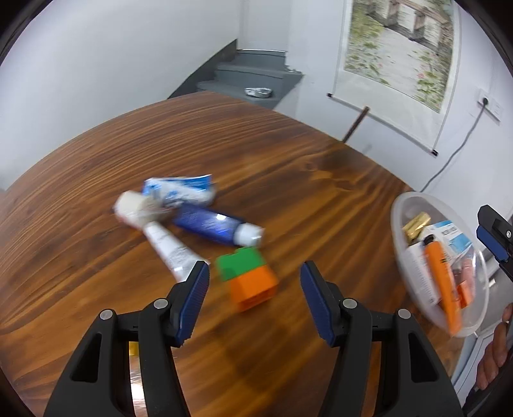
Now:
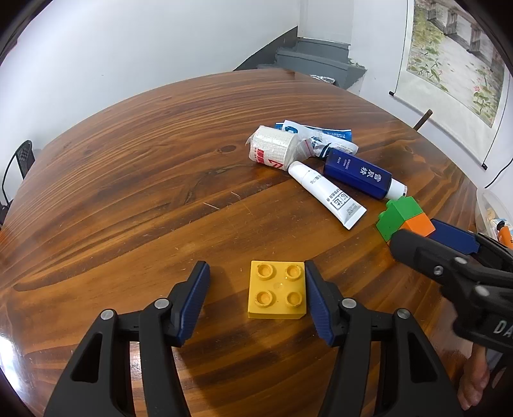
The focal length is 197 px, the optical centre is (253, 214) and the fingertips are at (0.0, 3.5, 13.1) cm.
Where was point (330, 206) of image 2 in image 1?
[169, 264]
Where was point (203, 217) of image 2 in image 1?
[90, 277]
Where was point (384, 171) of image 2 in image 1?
[230, 219]
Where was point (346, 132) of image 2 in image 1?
[206, 177]
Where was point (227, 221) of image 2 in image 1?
[103, 280]
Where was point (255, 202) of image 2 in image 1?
[121, 263]
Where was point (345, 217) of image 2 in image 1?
[182, 274]
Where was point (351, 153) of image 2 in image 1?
[204, 203]
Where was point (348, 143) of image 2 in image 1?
[201, 191]
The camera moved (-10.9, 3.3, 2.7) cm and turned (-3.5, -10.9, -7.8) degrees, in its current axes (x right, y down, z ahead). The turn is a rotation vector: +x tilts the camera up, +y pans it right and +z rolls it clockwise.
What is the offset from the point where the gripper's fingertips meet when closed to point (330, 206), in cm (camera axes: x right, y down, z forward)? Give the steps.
Match in image 1: (169, 264)
Lens distortion: too large to triangulate
Depth by eye ≈ 14.9 cm
Right of the camera ≈ 6.1 cm
Down from the camera ≈ -0.7 cm
From the fingertips = (right, down, depth) − fingertips = (6.1, -0.7, 14.9) − (0.0, 3.5, 13.1) = (6.1, -4.2, 1.8) cm
Is that point where the fingertips would close? no
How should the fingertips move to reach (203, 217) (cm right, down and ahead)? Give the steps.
Match in image 1: (90, 277)
Lens distortion: too large to triangulate
Depth by eye ≈ 15.5 cm
Right of the camera ≈ -4.1 cm
Down from the camera ≈ 0.2 cm
From the fingertips = (right, down, depth) − fingertips = (-4.1, 0.2, 15.5) − (0.0, 3.5, 13.1) = (-4.1, -3.3, 2.4) cm
Is that point where the fingertips would close? no
